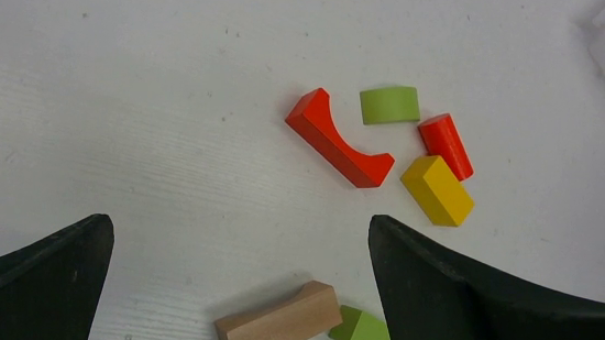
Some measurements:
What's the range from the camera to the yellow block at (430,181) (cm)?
30.9 centimeters.
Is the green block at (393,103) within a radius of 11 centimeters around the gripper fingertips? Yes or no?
No.
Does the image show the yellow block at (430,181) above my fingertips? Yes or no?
Yes.
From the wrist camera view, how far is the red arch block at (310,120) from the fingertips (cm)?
14.4 centimeters.
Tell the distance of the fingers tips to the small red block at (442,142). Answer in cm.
23.3 centimeters.
